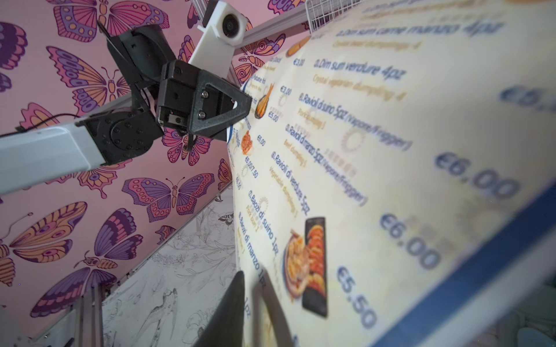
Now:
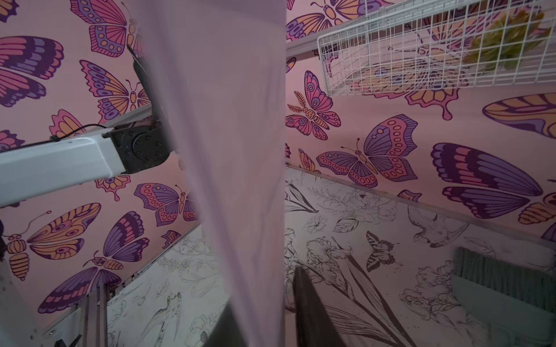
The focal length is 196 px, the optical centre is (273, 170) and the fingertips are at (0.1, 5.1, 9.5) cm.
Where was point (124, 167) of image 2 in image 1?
[103, 158]
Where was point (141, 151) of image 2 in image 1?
[121, 139]
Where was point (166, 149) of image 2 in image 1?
[149, 137]
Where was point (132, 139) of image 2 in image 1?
[110, 126]
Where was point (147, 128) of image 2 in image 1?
[126, 115]
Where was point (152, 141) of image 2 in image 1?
[132, 129]
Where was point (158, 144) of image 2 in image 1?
[140, 132]
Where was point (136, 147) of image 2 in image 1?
[114, 136]
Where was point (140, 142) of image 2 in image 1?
[118, 130]
